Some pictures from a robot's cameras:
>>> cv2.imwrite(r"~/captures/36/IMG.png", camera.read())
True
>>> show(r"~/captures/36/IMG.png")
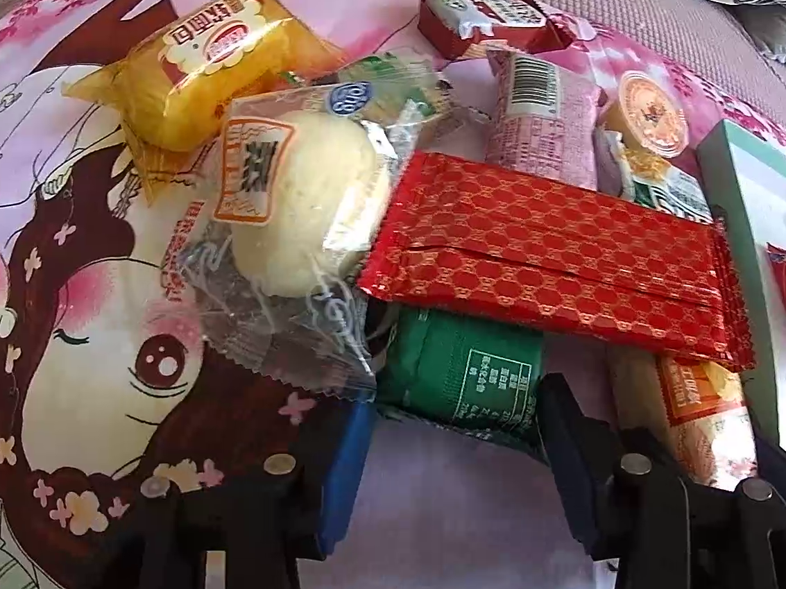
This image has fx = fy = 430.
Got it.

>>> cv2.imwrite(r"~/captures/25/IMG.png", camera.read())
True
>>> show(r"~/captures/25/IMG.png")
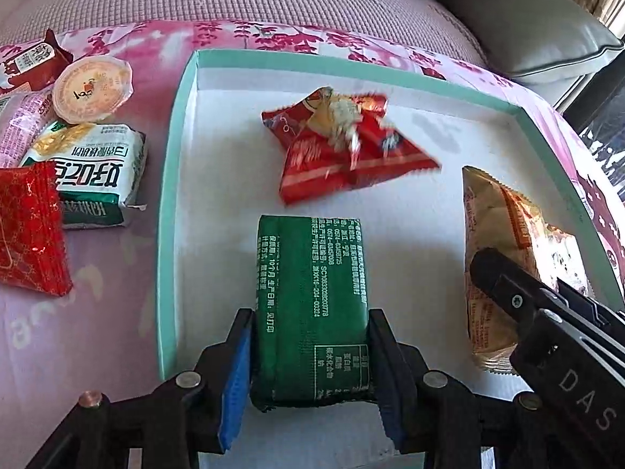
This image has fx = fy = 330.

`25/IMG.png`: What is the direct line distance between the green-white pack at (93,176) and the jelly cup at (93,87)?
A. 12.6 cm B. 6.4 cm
B
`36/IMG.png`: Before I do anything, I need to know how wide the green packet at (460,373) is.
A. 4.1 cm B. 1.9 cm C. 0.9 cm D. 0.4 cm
A
